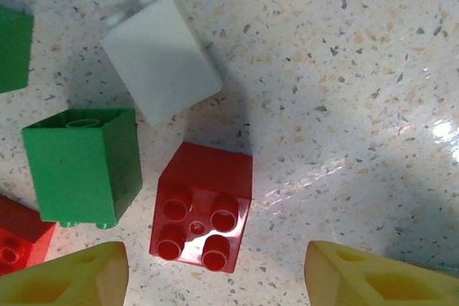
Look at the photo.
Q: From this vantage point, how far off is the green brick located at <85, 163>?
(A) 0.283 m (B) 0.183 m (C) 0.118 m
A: (C) 0.118 m
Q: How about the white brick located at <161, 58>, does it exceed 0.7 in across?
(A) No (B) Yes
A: (B) Yes
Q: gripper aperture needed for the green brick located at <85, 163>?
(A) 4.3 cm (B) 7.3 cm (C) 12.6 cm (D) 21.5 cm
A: (A) 4.3 cm
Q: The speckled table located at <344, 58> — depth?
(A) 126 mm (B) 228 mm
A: (A) 126 mm
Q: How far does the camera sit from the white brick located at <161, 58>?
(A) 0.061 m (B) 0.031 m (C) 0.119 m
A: (C) 0.119 m
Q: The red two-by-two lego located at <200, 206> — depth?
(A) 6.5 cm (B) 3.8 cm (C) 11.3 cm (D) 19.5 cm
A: (C) 11.3 cm
